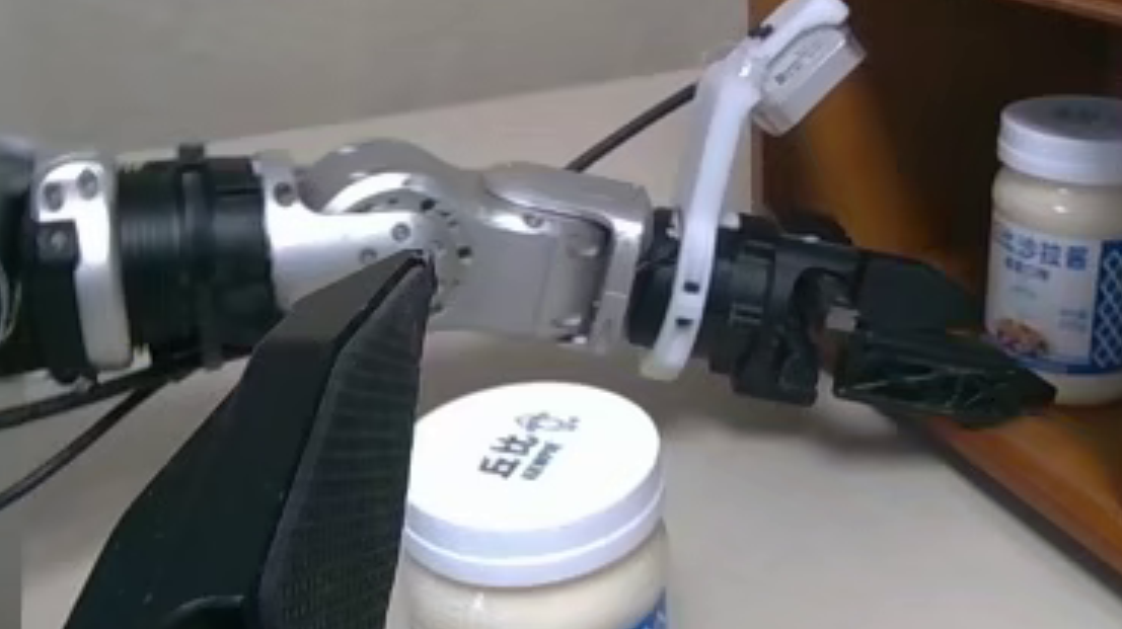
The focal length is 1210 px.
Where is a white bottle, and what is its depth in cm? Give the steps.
Pixel: (536, 542)
Opposite edges: (415, 621), (663, 601)
Apparent span = sqrt((663 - 415)**2 + (621 - 601)**2) = 249 px
True span ~ 5.1 cm
Distance = focal length * true span / apparent span = 1210 * 5.1 / 249 = 24.8 cm
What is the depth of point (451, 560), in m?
0.24
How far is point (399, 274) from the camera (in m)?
0.10
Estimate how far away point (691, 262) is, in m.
0.37
